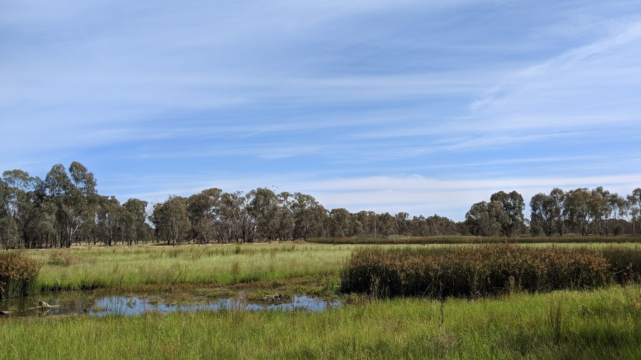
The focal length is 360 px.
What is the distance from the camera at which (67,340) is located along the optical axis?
7613 mm

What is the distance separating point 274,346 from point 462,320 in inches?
159

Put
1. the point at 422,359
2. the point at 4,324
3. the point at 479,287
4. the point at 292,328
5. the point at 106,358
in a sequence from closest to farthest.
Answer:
the point at 422,359, the point at 106,358, the point at 292,328, the point at 4,324, the point at 479,287

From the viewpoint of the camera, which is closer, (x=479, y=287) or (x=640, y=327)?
(x=640, y=327)

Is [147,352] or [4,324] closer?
[147,352]

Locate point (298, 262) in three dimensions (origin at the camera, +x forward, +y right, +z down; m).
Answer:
(24.80, -1.51, 5.64)

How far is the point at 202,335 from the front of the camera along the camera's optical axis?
26.0 ft

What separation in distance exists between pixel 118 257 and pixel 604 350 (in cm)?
3090

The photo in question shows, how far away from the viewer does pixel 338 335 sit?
7.23 m

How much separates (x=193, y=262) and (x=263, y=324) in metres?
16.9

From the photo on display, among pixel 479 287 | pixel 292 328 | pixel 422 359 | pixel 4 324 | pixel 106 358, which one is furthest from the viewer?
pixel 479 287

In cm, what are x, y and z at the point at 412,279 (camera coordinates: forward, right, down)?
(1523, 383, 417)

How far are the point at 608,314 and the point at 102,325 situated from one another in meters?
11.5

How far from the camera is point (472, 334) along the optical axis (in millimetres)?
6812

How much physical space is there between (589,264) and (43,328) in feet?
62.9

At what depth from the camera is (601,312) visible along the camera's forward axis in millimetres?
7500

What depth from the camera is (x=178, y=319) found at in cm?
969

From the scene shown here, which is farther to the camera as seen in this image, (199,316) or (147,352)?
(199,316)

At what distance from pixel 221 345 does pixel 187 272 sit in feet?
49.1

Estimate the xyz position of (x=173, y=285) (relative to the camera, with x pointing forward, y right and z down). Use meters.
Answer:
(18.81, -7.61, 5.47)

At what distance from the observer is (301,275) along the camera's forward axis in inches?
862

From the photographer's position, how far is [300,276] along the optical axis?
2178cm

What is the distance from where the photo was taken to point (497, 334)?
6.46m
